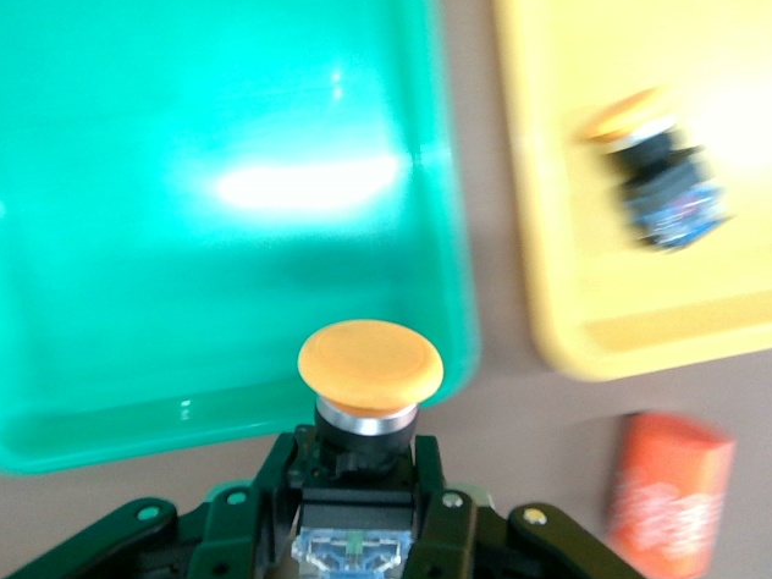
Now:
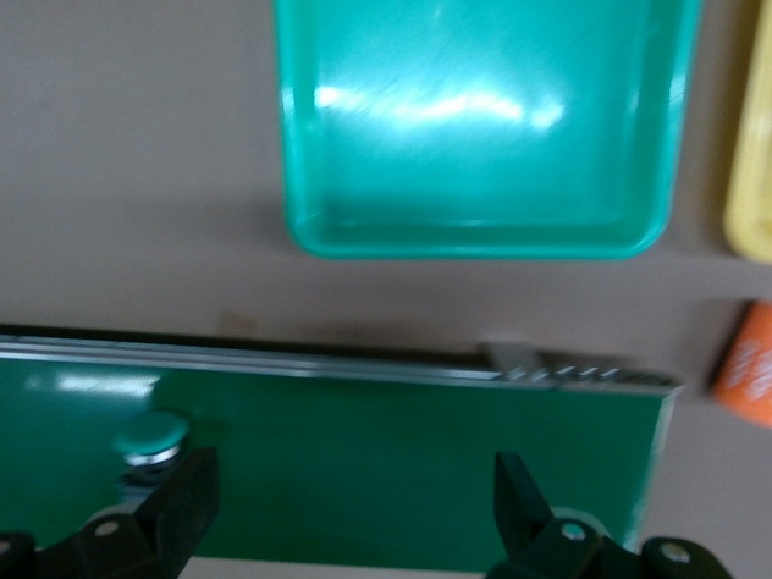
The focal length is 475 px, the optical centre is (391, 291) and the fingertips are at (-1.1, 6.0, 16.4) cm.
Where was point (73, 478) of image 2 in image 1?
out of view
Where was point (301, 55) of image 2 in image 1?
out of view
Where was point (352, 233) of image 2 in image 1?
[64, 430]
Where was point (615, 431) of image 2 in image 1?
out of view
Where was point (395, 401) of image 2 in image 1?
out of view
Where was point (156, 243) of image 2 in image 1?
out of view
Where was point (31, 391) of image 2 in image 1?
out of view
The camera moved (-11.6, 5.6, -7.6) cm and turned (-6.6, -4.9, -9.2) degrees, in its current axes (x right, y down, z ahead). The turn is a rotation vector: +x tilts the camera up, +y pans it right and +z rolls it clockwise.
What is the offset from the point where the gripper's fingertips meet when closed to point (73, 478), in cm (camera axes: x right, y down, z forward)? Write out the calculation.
Same point in image 1: out of view, so can't triangulate
Depth ≈ 31.9 cm
Right of the camera ≈ -21.7 cm
Down from the camera ≈ 12.7 cm
From the fingertips = (right, down, depth) - fingertips = (-21.7, 12.7, 31.9) - (-1.1, 6.0, 16.4) = (-20.6, 6.7, 15.5) cm
Is that point where the fingertips would close? no
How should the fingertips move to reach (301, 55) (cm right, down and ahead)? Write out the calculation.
Same point in image 1: out of view, so can't triangulate
Depth ≈ 29.9 cm
Right of the camera ≈ -5.8 cm
Down from the camera ≈ -15.0 cm
From the fingertips = (right, down, depth) - fingertips = (-5.8, -15.0, 29.9) - (-1.1, 6.0, 16.4) = (-4.7, -21.0, 13.5) cm
Is that point where the fingertips would close? no
